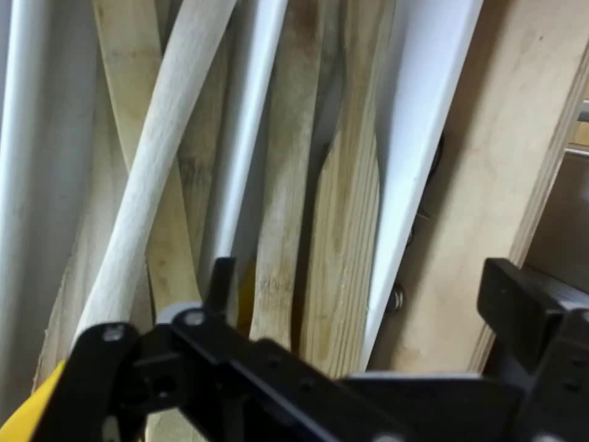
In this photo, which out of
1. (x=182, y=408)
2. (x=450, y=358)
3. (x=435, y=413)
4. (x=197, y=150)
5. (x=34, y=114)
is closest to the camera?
(x=435, y=413)

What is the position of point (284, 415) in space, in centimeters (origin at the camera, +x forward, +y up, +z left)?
(7.9, -3.4, 0.2)

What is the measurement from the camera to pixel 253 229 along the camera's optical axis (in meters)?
0.246

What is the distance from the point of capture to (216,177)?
0.214 meters

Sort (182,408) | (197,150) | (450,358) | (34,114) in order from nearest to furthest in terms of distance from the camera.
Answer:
(182,408) → (34,114) → (197,150) → (450,358)

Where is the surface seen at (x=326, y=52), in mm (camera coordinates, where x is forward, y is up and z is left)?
(238, 89, -17)

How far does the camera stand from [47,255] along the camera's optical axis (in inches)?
8.34

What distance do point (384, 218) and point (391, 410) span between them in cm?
16.8

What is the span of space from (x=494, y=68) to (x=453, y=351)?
15.2 centimetres

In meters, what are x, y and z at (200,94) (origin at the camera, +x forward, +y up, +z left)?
(0.205, 0.058, 0.043)

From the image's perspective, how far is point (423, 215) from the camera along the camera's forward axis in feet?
0.892

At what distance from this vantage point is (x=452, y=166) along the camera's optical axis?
0.857 feet

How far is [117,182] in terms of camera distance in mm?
193

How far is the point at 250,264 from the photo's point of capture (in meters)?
0.248

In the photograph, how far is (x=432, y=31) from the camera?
23.8cm

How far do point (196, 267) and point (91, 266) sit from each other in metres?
0.047

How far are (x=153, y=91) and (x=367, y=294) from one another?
15.2cm

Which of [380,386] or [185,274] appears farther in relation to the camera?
[185,274]

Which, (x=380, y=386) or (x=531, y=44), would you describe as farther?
(x=531, y=44)

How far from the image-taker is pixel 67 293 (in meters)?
0.195

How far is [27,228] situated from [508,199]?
0.226 metres

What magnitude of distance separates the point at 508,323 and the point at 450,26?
0.157 metres

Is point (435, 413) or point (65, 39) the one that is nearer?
point (435, 413)
